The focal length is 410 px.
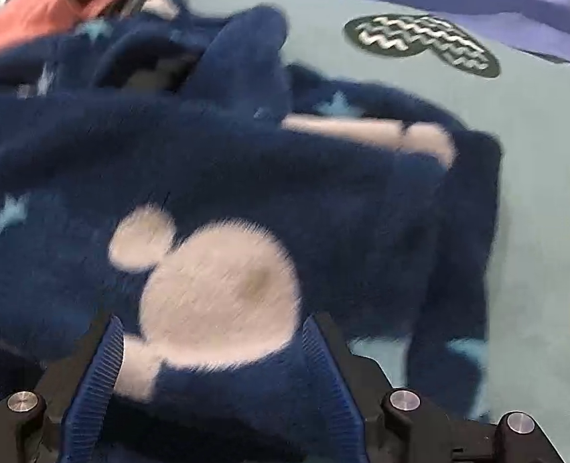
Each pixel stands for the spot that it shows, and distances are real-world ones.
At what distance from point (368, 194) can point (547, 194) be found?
0.525 ft

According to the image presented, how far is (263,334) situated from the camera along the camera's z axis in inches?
5.35

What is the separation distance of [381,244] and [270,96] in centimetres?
10.2

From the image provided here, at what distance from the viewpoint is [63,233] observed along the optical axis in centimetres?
15.8

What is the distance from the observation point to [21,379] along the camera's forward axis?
12.9cm

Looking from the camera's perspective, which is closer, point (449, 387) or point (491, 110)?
point (449, 387)

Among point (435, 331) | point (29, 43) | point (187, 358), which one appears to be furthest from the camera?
point (29, 43)

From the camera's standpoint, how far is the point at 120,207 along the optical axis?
0.537 ft

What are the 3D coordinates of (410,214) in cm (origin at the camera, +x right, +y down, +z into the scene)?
(4.8, -0.6, 15.3)

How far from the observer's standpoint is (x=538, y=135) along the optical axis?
0.265 metres

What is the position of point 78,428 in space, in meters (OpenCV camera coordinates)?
(-0.039, 0.040, 0.068)

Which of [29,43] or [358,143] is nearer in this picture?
[358,143]

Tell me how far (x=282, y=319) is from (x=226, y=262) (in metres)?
0.029

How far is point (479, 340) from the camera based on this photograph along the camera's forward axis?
6.00 inches

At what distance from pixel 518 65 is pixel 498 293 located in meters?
0.253

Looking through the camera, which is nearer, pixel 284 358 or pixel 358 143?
pixel 284 358

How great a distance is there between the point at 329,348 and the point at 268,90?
152mm

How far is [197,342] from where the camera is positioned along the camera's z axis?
13.4cm

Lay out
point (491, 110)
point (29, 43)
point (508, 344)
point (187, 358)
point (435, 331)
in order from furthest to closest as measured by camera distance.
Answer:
point (491, 110) > point (29, 43) > point (508, 344) > point (435, 331) > point (187, 358)

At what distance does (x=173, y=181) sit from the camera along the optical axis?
165mm

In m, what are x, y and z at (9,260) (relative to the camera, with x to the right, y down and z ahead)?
(-0.116, 0.014, 0.149)

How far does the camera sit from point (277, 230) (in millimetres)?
153

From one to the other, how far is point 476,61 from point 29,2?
415mm
